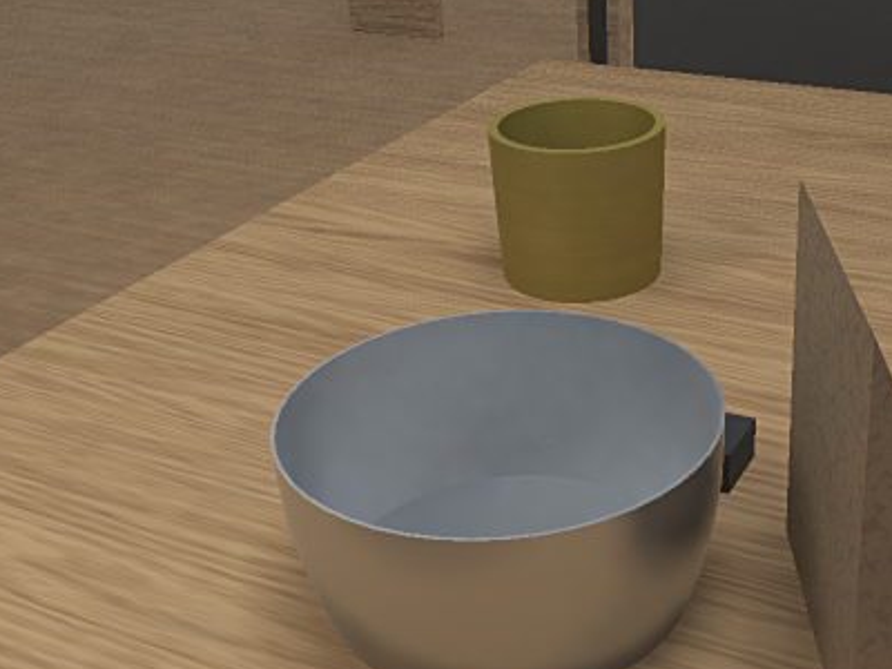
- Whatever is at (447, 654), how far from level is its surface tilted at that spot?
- 78°
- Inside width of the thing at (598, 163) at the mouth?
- 7.4 centimetres
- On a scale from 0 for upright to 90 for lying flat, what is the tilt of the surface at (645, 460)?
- 14°
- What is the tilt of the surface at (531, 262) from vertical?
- 3°
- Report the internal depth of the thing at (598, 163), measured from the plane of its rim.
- 6.9 centimetres
